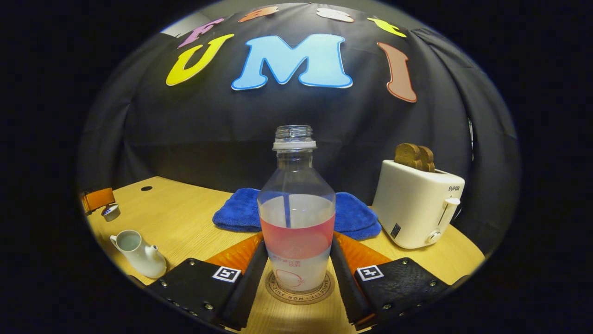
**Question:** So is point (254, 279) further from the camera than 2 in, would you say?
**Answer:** Yes

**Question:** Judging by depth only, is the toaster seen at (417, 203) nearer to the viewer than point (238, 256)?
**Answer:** No

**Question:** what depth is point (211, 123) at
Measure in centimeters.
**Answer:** 37.7

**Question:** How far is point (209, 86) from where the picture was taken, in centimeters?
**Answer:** 34.2

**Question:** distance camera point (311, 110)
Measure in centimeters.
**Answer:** 35.8

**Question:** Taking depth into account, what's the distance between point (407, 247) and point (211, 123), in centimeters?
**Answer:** 60.2

